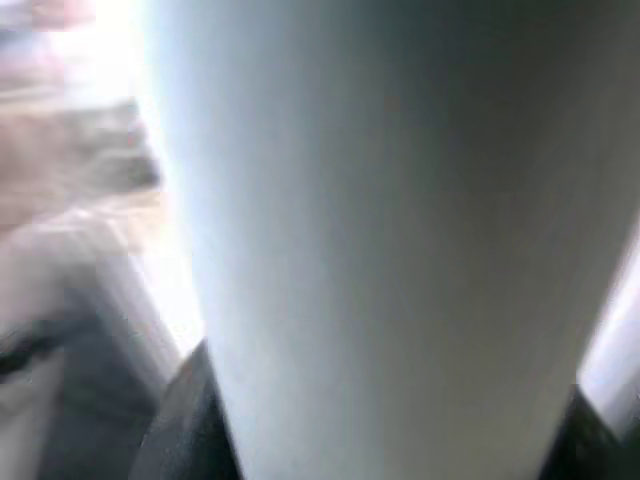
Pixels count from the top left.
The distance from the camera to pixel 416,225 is 1.6 in.
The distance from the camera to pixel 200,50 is 1.5 in.
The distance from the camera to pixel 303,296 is 1.9 in.
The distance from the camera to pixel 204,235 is 2.0 in.
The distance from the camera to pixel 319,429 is 2.3 in.
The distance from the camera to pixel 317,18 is 1.4 in.
